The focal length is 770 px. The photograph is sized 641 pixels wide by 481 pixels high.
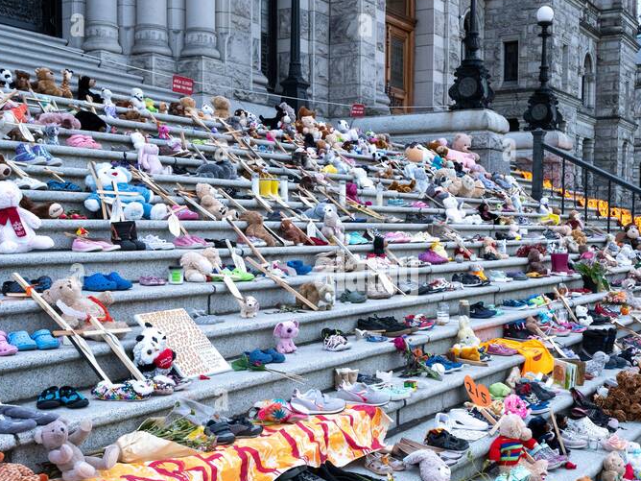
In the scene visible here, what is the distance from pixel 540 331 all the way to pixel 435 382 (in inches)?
94.9

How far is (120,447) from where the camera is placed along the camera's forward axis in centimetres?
392

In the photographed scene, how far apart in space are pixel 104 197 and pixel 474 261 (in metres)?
4.74

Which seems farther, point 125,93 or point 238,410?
point 125,93

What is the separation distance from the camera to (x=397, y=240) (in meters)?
9.47

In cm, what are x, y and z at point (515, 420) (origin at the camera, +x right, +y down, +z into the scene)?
(144, 133, 553)

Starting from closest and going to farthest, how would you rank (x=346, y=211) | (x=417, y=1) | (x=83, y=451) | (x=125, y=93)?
(x=83, y=451), (x=346, y=211), (x=125, y=93), (x=417, y=1)

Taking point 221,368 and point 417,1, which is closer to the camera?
point 221,368

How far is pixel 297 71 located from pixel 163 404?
38.7ft

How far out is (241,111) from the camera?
13190 millimetres

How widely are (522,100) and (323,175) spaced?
1046 inches

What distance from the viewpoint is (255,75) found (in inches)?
666

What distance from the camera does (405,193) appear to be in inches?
475

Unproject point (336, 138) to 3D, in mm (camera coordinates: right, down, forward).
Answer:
(283, -1710, 13407)

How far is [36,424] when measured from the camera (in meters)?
3.83

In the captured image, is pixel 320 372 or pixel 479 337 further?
pixel 479 337

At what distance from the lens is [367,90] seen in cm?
1947

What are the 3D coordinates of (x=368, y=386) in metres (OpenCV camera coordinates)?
(0.36, 1.08, 5.62)

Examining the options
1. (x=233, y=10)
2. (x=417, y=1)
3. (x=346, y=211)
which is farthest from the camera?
(x=417, y=1)

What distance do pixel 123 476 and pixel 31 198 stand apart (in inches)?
141

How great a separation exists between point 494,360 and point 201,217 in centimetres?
319

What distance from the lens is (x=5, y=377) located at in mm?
4314

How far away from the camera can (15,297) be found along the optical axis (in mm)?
5152
